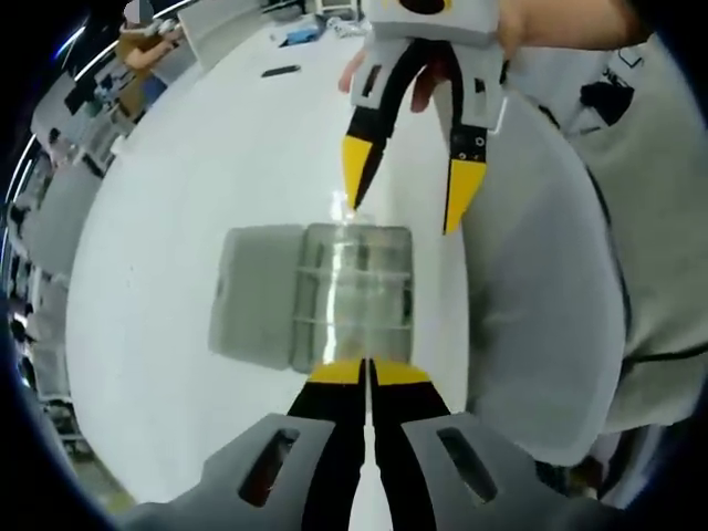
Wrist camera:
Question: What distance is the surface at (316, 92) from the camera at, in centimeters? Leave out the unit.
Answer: 42.6

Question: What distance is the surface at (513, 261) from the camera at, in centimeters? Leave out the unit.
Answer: 25.5

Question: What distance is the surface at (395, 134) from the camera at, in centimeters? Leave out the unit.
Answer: 36.8

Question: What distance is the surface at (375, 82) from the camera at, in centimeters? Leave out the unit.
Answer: 12.2

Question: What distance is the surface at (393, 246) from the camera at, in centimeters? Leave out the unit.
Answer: 29.1

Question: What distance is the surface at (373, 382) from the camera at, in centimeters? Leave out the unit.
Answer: 8.7

